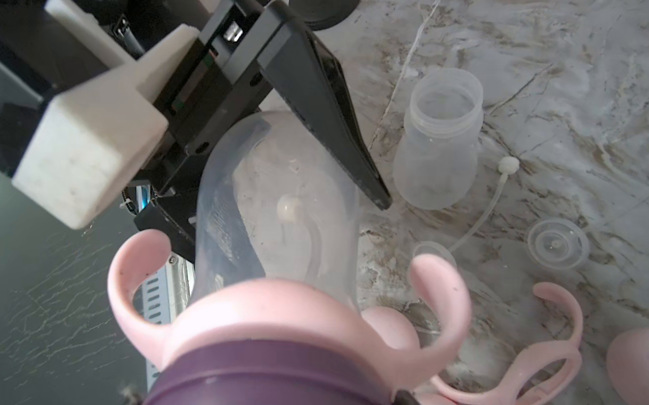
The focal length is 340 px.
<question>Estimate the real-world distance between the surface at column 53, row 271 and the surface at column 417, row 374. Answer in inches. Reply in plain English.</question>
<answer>About 22.0 inches.</answer>
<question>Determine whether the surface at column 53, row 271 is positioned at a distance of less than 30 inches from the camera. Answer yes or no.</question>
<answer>yes</answer>
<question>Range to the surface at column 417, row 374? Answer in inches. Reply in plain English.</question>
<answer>I'd say 4.4 inches.</answer>
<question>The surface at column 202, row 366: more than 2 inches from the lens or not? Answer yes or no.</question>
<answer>yes</answer>
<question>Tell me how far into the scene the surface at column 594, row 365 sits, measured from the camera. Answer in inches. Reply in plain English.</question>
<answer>Approximately 12.6 inches.</answer>
